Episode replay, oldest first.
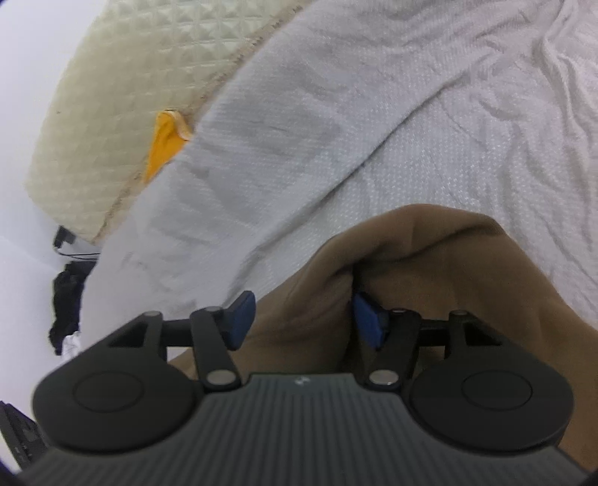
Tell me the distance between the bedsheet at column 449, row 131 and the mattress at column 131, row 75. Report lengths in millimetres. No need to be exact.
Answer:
approx. 665 millimeters
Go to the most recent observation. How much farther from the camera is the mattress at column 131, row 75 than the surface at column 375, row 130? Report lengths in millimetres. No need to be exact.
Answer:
approx. 188 millimeters
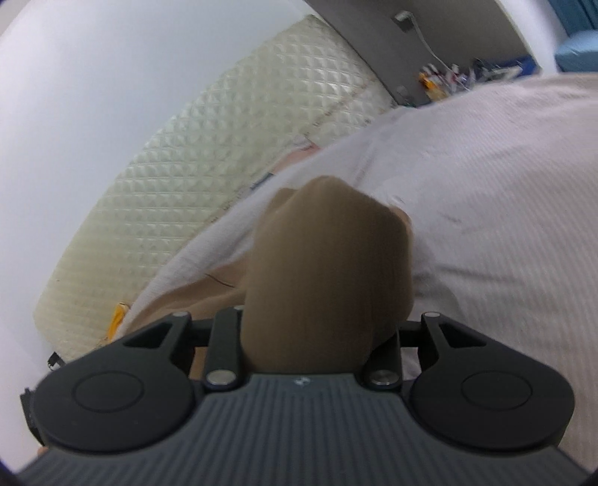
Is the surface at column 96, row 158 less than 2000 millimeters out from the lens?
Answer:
yes
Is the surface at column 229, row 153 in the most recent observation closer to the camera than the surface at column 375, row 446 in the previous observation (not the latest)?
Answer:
no
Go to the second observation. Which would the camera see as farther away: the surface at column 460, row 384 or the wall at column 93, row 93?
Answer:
the wall at column 93, row 93
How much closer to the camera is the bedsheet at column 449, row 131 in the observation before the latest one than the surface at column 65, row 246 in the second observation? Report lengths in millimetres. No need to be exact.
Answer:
561 millimeters
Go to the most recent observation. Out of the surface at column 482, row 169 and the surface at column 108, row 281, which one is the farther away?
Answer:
the surface at column 108, row 281
